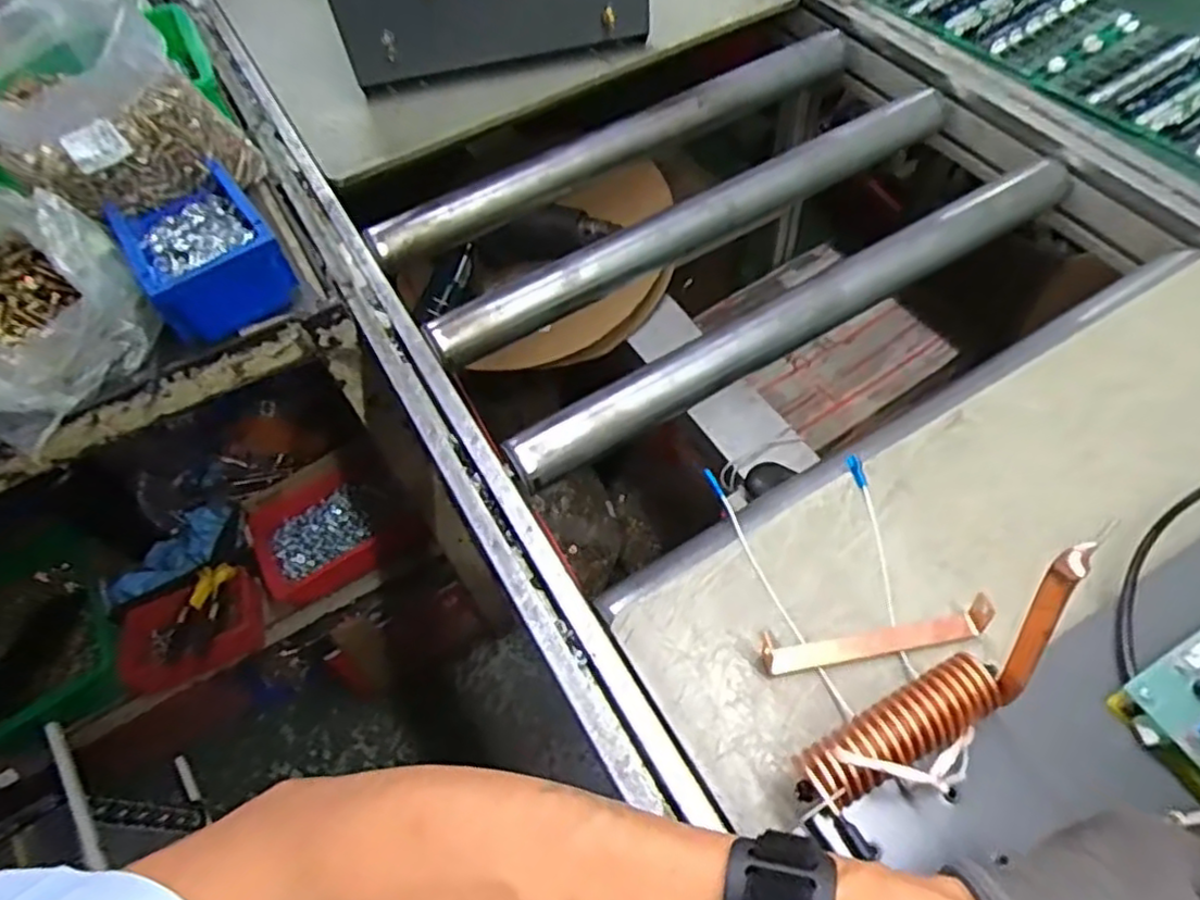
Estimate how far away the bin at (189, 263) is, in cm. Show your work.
Endpoints: (208, 161), (287, 311)
Real span: about 13.7 cm
Apparent span = sqrt((287 - 208)^2 + (311 - 161)^2) = 170 px
Focal length: about 730 px
Depth = focal length * real span / apparent span = 730 * 13.7 / 170 = 58.8 cm
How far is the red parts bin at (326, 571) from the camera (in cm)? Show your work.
Endpoints: (267, 591), (378, 536)
Real span: about 15.3 cm
Apparent span = sqrt((378 - 267)^2 + (591 - 536)^2) = 124 px
Depth = focal length * real span / apparent span = 730 * 15.3 / 124 = 90.1 cm
